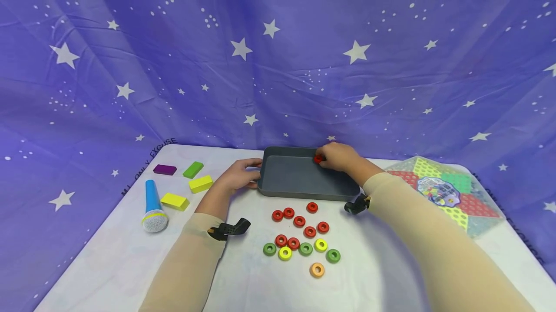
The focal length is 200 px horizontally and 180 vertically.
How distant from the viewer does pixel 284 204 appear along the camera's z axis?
0.517 m

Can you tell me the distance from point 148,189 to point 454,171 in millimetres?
884

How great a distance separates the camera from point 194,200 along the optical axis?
1.746 feet

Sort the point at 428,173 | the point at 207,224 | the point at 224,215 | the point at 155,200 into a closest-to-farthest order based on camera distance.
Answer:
the point at 207,224 → the point at 224,215 → the point at 155,200 → the point at 428,173

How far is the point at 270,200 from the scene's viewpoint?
0.530 m

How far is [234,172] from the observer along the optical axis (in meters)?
0.481

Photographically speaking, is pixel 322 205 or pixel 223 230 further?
pixel 322 205

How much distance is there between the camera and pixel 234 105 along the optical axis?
54.2cm

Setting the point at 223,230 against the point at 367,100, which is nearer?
the point at 223,230

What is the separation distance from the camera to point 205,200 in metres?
0.432

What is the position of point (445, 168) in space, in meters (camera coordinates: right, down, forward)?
(0.508, 0.040, 0.601)

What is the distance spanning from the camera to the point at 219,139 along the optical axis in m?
0.677

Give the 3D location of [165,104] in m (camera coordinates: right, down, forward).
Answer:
(-0.328, -0.170, 0.583)

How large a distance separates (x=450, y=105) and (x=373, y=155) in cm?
23.9

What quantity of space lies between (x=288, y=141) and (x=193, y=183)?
1.021ft

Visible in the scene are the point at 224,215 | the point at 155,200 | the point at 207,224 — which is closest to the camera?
the point at 207,224

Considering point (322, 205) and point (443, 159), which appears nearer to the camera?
point (322, 205)

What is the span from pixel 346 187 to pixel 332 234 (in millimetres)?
154

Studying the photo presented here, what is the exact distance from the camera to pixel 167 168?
0.603 metres

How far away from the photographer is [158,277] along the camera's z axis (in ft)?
1.121

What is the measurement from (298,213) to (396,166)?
0.353 m

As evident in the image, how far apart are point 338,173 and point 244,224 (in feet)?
1.043

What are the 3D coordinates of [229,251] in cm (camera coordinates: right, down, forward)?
(-10.6, 23.4, 43.9)
